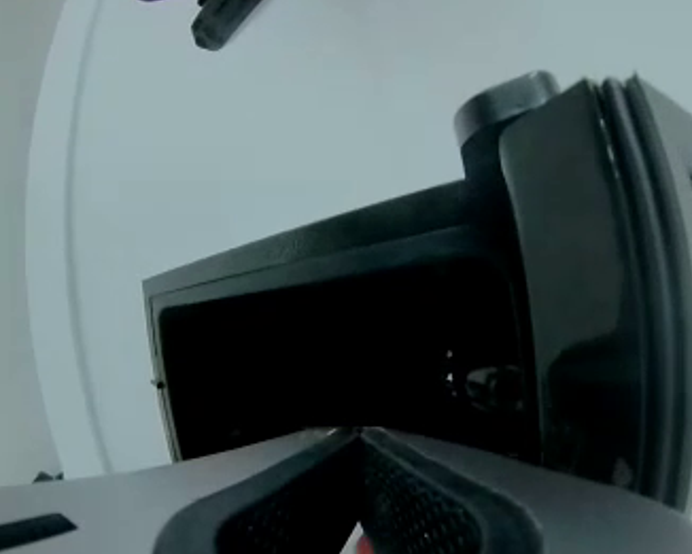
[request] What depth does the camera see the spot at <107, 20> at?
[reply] about 0.636m
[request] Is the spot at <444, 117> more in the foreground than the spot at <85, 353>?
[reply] no
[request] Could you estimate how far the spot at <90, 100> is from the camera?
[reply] about 0.612m
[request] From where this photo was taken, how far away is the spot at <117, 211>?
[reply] about 0.625m
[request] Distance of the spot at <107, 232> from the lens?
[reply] about 0.610m
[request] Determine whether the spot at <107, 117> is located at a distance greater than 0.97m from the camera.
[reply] no
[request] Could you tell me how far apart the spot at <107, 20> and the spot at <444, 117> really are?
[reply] about 0.999m
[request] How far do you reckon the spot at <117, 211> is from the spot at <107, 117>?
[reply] about 0.246m
